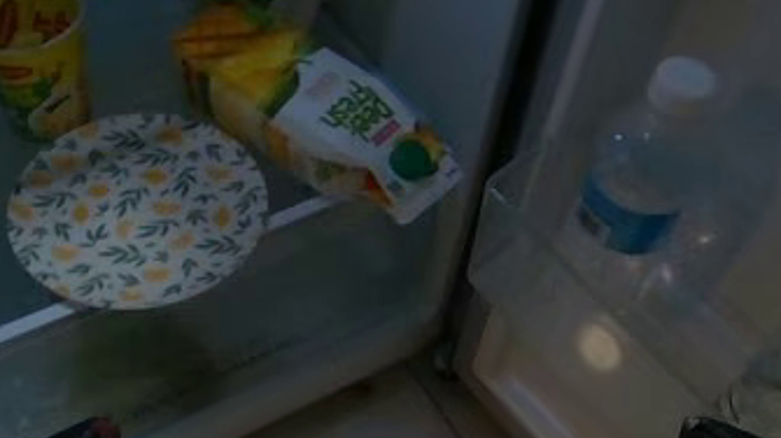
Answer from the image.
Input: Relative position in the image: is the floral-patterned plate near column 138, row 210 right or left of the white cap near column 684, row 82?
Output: left
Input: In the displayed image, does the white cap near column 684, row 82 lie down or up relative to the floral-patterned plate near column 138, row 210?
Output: up
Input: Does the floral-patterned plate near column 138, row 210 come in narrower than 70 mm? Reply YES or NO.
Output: NO
